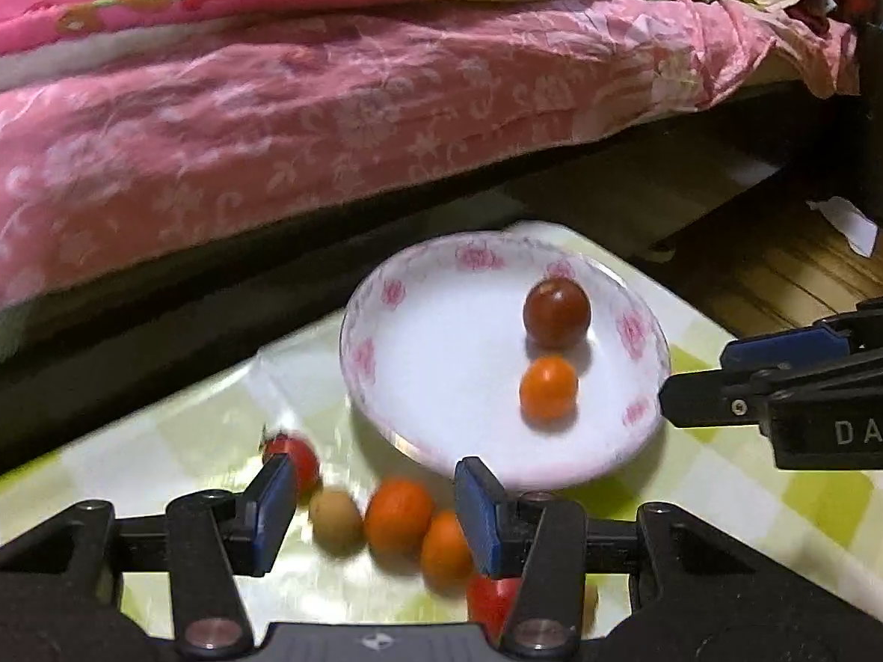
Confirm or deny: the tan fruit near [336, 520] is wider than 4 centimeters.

no

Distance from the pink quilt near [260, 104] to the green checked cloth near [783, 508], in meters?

about 0.365 meters

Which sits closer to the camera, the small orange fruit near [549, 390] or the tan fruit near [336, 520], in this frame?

the tan fruit

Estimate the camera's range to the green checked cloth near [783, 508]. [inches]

about 9.2 inches

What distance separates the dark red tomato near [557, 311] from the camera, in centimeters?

about 29.7 centimeters

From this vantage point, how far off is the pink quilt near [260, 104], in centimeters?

about 28.2 centimeters

